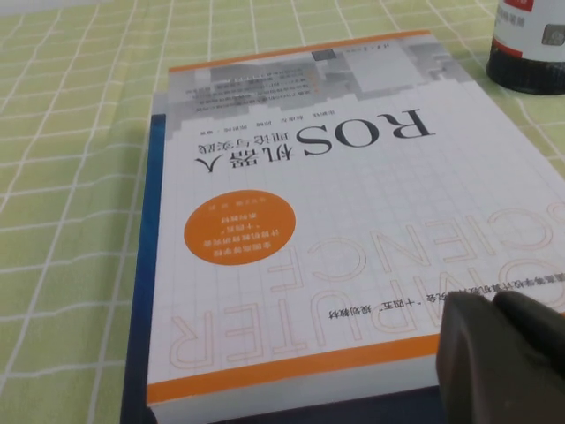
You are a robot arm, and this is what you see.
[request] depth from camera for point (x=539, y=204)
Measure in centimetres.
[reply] It's roughly 23.4cm from the lens.
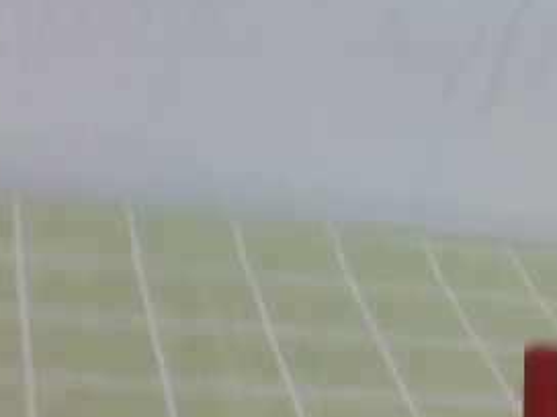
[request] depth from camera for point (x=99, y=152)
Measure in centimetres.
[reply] It's roughly 54.9cm from the lens.
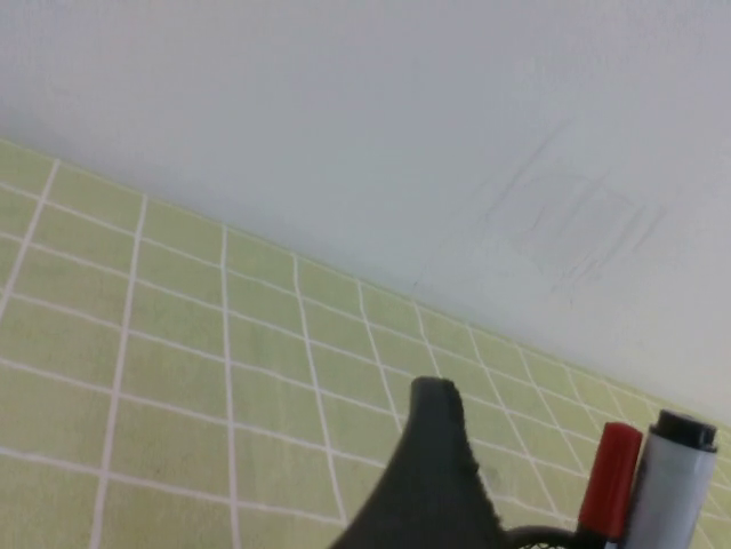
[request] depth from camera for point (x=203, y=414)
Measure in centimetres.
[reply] It's roughly 28.7cm from the lens.
